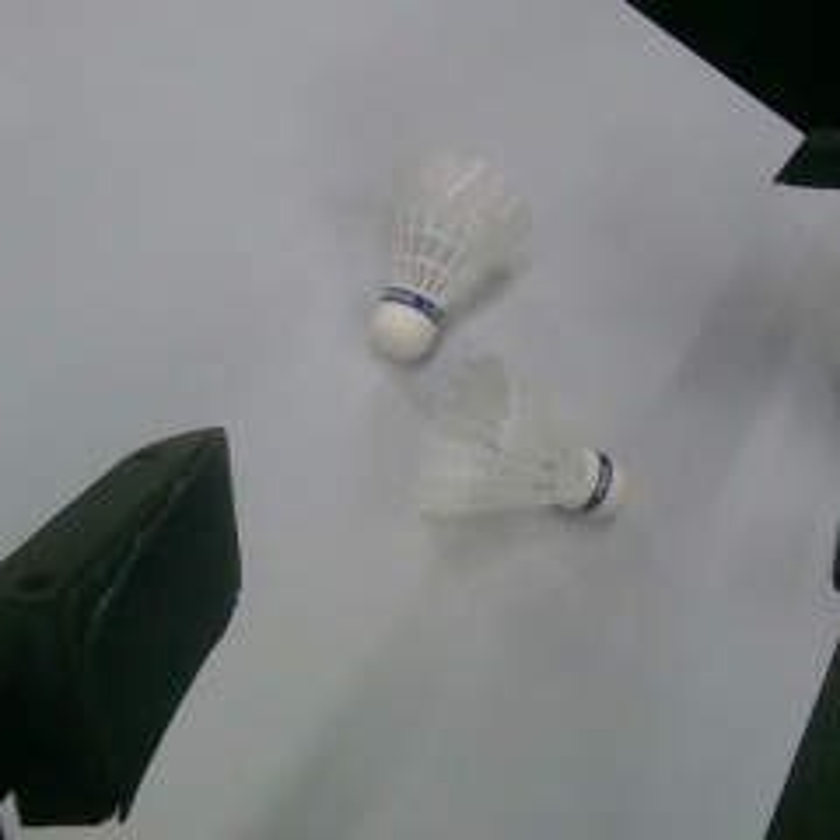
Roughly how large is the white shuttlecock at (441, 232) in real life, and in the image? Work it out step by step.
Real span: about 7.5 cm
Edge pixels: (371, 319), (491, 173)
Span in the image = sqrt((491 - 371)^2 + (319 - 173)^2) = 189 px
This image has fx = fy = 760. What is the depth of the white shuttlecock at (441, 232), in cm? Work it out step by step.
Distance = focal length * real span / span in the image = 760 * 7.5 / 189 = 30.2 cm
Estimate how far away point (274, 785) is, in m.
0.234
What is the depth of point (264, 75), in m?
0.364
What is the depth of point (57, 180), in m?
0.303
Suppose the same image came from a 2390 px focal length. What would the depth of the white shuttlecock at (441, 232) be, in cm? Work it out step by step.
Distance = focal length * real span / span in the image = 2390 * 7.5 / 189 = 94.8 cm
